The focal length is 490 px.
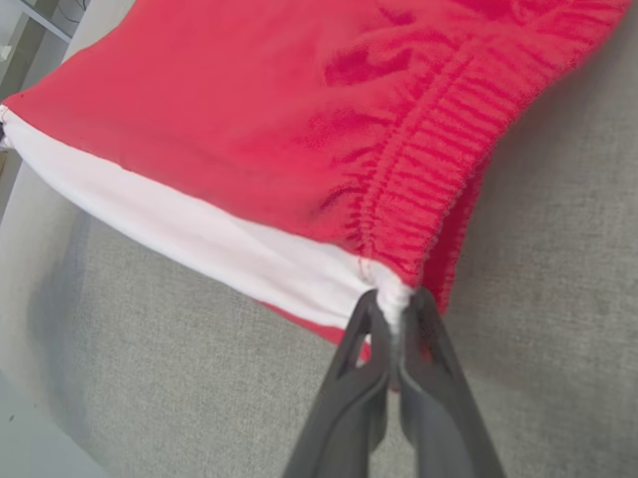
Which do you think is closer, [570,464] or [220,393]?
[570,464]

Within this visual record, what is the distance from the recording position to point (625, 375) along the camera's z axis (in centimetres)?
10.2

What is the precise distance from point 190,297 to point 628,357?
0.643ft

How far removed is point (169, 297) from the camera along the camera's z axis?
10.31 inches

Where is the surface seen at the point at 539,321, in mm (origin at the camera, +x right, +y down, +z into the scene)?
(57, 21, 119)

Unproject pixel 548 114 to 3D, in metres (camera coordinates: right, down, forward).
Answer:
(0.065, -0.036, 0.132)

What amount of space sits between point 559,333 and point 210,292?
0.531 ft

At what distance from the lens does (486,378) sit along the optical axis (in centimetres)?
12.7

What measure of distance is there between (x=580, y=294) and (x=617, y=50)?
0.221 ft

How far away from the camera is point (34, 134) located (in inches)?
10.91

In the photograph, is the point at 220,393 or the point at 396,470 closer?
the point at 396,470

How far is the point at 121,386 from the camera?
0.280 metres

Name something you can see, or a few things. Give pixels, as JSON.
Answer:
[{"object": "garment", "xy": [348, 43]}]

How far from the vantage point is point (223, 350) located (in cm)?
22.0

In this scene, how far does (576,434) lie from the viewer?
0.353 feet

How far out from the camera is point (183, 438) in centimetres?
22.8

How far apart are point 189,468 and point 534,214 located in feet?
0.596

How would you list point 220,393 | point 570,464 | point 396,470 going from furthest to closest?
point 220,393 → point 396,470 → point 570,464
